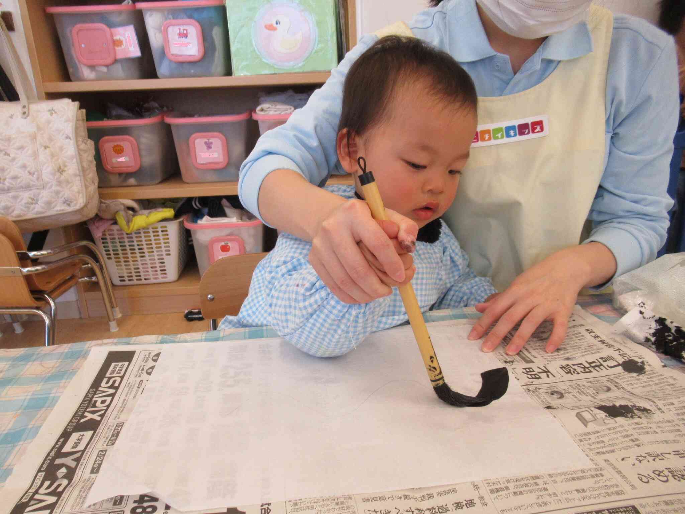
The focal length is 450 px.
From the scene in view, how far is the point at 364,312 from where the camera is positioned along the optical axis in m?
0.54

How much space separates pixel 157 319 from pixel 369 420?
5.21 ft

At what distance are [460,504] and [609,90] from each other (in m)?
0.65

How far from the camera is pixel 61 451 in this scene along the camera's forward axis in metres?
0.42

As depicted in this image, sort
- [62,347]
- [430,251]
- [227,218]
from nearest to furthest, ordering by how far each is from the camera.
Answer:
1. [62,347]
2. [430,251]
3. [227,218]

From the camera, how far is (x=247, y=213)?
1806 millimetres

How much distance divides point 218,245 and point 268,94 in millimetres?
644

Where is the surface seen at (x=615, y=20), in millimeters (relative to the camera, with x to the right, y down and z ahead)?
(430, -373, 712)

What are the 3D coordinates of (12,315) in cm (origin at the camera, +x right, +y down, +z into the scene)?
(-130, 23, 178)

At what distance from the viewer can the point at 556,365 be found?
1.84ft

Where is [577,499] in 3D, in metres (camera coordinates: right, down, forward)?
(0.19, 0.20, 0.37)

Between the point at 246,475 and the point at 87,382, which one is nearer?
the point at 246,475

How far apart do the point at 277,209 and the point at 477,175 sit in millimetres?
353

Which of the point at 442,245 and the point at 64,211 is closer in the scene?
the point at 442,245

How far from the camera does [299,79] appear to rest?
1.61 m

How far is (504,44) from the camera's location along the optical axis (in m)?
0.73

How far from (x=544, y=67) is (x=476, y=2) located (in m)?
0.15

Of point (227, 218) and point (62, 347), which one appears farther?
point (227, 218)

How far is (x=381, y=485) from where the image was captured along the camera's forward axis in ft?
1.25

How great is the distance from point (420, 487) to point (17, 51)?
6.36ft

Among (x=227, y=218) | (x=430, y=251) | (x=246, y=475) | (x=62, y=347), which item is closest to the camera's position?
(x=246, y=475)

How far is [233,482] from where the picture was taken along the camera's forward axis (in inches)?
15.2

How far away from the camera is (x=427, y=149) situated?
23.4 inches
